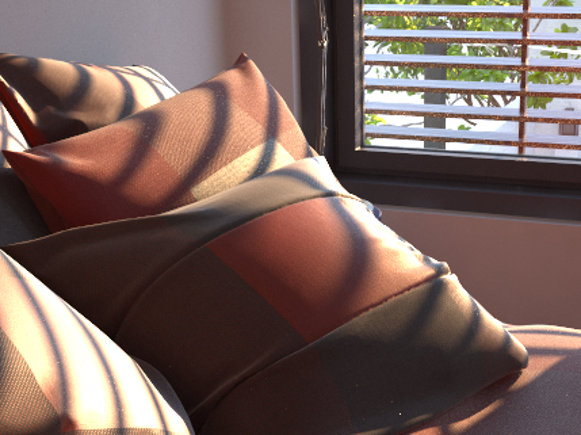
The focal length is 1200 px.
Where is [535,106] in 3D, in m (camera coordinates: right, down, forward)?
(0.67, -0.30, 3.31)

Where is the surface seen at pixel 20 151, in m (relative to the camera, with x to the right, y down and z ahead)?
(-0.46, -0.11, 2.04)

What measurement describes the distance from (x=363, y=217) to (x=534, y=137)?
1533 mm

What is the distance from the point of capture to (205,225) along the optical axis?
1810 mm

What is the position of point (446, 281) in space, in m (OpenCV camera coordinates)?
(0.24, 0.10, 1.83)

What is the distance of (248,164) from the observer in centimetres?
216

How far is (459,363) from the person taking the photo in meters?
1.78

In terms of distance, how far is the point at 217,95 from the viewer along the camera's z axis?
2.28 meters

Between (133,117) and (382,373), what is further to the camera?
(133,117)

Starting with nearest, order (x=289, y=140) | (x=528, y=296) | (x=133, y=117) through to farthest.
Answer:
(x=133, y=117), (x=289, y=140), (x=528, y=296)

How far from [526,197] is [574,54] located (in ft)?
1.30

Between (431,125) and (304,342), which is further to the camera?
(431,125)

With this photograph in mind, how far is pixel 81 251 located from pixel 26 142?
0.40 metres

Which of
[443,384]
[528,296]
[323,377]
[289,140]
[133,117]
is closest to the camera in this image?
[323,377]

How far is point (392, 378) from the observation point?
1692 mm

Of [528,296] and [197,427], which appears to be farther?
[528,296]

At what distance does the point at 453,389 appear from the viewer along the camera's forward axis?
1778 millimetres

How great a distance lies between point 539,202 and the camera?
3238mm

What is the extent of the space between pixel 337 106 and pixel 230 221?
1.76 metres

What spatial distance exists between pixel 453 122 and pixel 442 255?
38 centimetres

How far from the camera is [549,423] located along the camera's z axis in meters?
1.75

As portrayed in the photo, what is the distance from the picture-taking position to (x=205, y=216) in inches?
72.2

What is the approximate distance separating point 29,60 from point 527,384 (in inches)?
42.4
